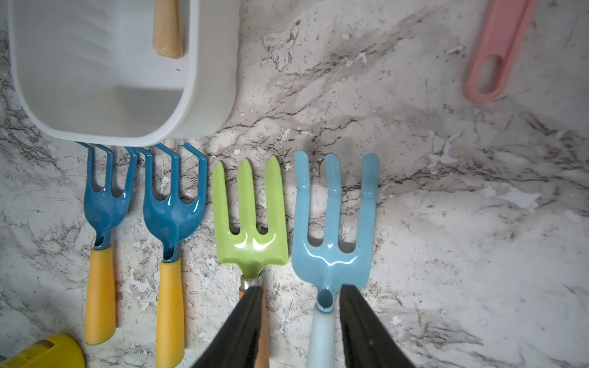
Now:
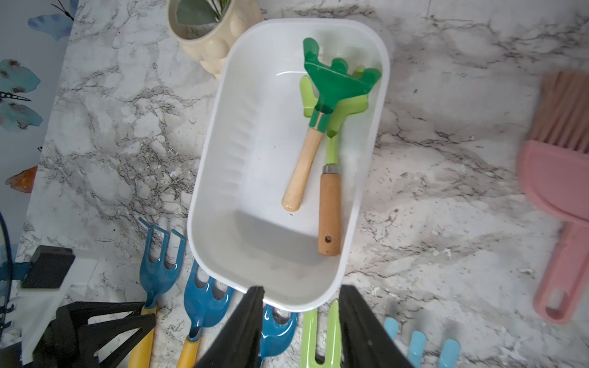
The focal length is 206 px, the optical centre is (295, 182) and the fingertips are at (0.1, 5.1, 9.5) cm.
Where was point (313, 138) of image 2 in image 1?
out of view
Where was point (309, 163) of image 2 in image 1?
out of view
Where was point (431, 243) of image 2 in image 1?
[342, 51]
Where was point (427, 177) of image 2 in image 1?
out of view
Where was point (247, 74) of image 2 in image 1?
out of view
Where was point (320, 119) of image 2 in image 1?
out of view
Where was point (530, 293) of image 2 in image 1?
[460, 77]
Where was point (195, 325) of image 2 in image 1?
[103, 233]
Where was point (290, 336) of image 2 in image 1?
[201, 214]
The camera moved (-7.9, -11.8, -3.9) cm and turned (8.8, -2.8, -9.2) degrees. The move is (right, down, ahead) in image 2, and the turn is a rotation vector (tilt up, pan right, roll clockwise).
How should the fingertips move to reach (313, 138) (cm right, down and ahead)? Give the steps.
Match in image 1: out of view, so can't triangulate
Depth ≈ 21.5 cm
Right of the camera ≈ 1.9 cm
Down from the camera ≈ -4.3 cm
Offset = (right, down, depth) - fingertips = (1.9, -4.3, 21.5) - (0.1, 5.1, 9.5) = (1.8, -9.4, 12.0) cm
If I closed now, would that point be between the fingertips? no
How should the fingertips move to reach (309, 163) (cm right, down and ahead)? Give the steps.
Match in image 1: out of view, so can't triangulate
Depth ≈ 22.2 cm
Right of the camera = (x - centre x) * depth / focal length = (309 - 295) * 22.2 / 206 = 1.5 cm
Down from the camera = (y - centre y) * depth / focal length = (163 - 182) * 22.2 / 206 = -2.0 cm
Offset = (right, down, depth) - fingertips = (1.5, -2.0, 22.2) - (0.1, 5.1, 9.5) = (1.4, -7.1, 12.7) cm
If I closed now, would that point be between the fingertips? no
